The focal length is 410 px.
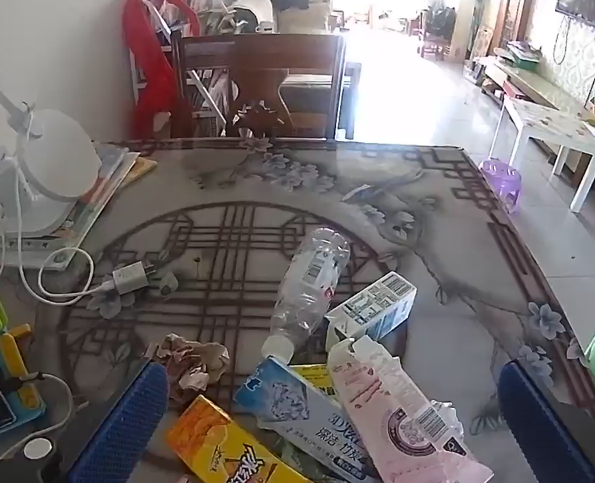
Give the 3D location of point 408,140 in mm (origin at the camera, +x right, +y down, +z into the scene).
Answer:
(720, -663, 2552)

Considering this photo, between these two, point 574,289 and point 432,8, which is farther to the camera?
point 432,8

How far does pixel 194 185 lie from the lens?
2.273 feet

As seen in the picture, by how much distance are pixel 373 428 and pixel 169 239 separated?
412mm

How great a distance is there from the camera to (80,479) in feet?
0.20

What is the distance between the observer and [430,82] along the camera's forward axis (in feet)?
12.13

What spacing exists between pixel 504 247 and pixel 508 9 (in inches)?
163.84

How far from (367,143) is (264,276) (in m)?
0.44

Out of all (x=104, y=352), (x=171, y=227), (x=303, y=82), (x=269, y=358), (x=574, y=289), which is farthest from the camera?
(x=303, y=82)

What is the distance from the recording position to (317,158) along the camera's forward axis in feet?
2.53

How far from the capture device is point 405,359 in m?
0.42

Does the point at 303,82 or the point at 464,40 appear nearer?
the point at 303,82

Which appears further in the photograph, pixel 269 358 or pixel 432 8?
pixel 432 8

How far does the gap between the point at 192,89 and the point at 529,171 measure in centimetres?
220.0

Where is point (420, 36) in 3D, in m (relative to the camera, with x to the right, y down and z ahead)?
(1.480, -2.555, 4.463)

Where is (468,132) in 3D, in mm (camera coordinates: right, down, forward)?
(1255, -816, 2770)

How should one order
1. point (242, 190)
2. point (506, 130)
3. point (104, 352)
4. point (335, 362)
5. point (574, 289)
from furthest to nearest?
point (506, 130) > point (574, 289) > point (242, 190) > point (104, 352) > point (335, 362)

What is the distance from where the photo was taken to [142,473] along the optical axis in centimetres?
31.7

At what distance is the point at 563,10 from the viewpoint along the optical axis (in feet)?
8.12

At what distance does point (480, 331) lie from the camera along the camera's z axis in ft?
1.49

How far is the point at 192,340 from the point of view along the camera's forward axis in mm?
443

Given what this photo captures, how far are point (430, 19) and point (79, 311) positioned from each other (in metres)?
5.11

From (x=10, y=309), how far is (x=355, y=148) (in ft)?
2.24
